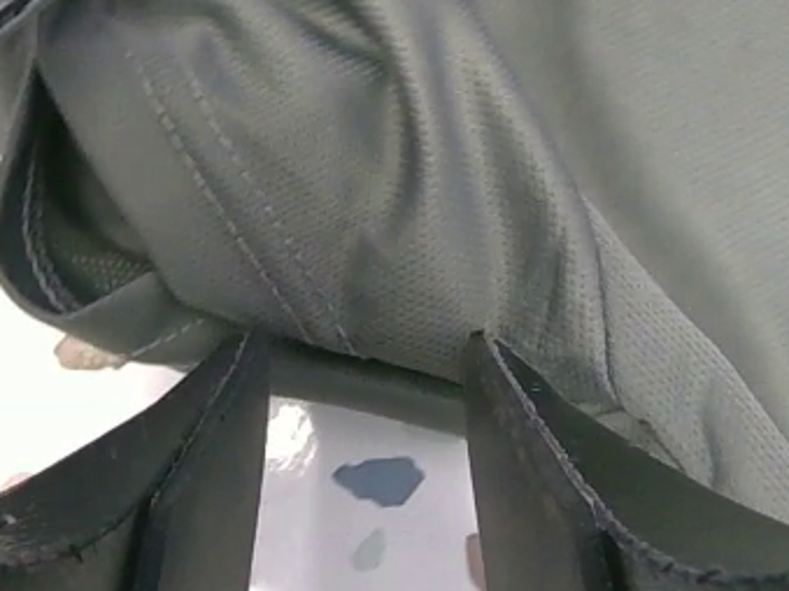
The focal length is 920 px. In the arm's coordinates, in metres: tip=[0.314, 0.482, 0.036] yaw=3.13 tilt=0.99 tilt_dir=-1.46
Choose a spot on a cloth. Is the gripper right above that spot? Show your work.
Cloth: pixel (629, 26)
Spot straight below the gripper: (371, 358)
Gap right in the picture: about 0.045 m
Gap up in the picture: about 0.058 m
Picture right, in the arm's axes = (cos(yaw), sin(yaw)) = (cos(3.13), sin(3.13)) = (-1.000, 0.012)
Picture up, in the arm's axes = (-sin(yaw), cos(yaw)) = (-0.012, -1.000)
Move = gap right * picture right + gap up * picture up = 0.045 * (-1.000, 0.012) + 0.058 * (-0.012, -1.000) = (-0.046, -0.057) m
New position = tip + move = (0.314, 0.482) + (-0.046, -0.057) = (0.268, 0.425) m
Distance to move = sqrt((-0.046)^2 + (-0.057)^2) = 0.073 m
Lined up (within 0.02 m)? 0.073 >= 0.02, so no
